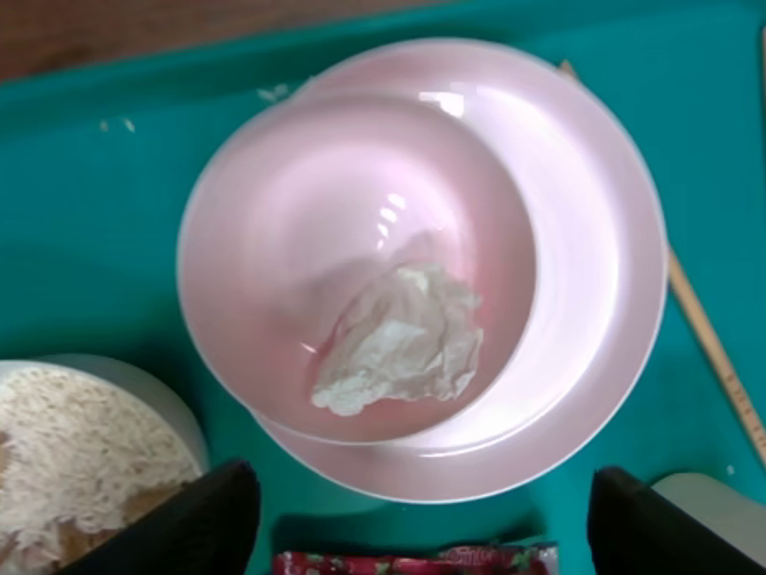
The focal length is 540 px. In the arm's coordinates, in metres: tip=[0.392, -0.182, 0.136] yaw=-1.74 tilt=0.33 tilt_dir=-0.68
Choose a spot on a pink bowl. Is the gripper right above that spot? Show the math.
Pink bowl: at (360, 232)
Going straight down, the gripper lands at: (378, 344)
Error right in the picture: about -0.005 m
Error up in the picture: about 0.039 m
Picture right, in the arm's axes = (cos(yaw), sin(yaw)) = (cos(-1.74), sin(-1.74)) = (-0.168, -0.986)
Picture up, in the arm's axes = (-sin(yaw), cos(yaw)) = (0.986, -0.168)
Move = error right * picture right + error up * picture up = -0.005 * (-0.168, -0.986) + 0.039 * (0.986, -0.168) = (0.039, -0.002) m
New position = tip + move = (0.392, -0.182) + (0.039, -0.002) = (0.431, -0.184) m
Distance to move = sqrt(0.039^2 + (-0.002)^2) = 0.039 m
Lined up (within 0.02 m)? 0.039 >= 0.02, so no
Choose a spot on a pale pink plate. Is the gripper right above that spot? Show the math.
Pale pink plate: at (597, 280)
Going straight down, the gripper lands at: (378, 344)
Error right in the picture: about 0.099 m
Error up in the picture: about 0.018 m
Picture right, in the arm's axes = (cos(yaw), sin(yaw)) = (cos(-1.74), sin(-1.74)) = (-0.168, -0.986)
Picture up, in the arm's axes = (-sin(yaw), cos(yaw)) = (0.986, -0.168)
Move = error right * picture right + error up * picture up = 0.099 * (-0.168, -0.986) + 0.018 * (0.986, -0.168) = (0.001, -0.101) m
New position = tip + move = (0.392, -0.182) + (0.001, -0.101) = (0.393, -0.283) m
Distance to move = sqrt(0.001^2 + (-0.101)^2) = 0.101 m
Lined up (within 0.02 m)? 0.101 >= 0.02, so no
